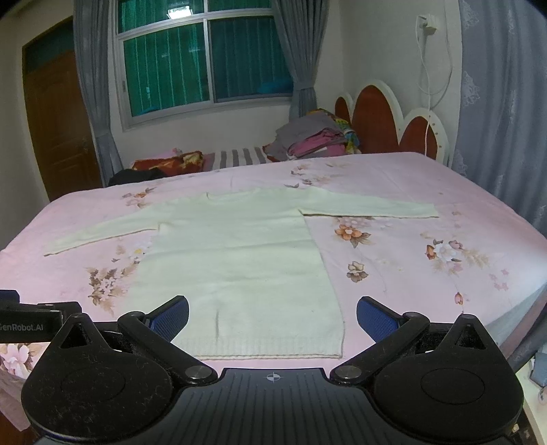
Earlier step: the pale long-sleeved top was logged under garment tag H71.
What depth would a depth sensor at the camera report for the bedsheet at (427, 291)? approximately 35.7 centimetres
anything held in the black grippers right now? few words No, nothing held
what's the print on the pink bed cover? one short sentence It has a scattered flower print.
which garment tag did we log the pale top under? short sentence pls The pale top was logged under tag H71.
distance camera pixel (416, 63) approximately 97.4 centimetres
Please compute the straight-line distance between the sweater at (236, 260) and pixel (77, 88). approximately 240.8 centimetres
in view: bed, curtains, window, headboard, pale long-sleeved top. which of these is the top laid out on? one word Bed
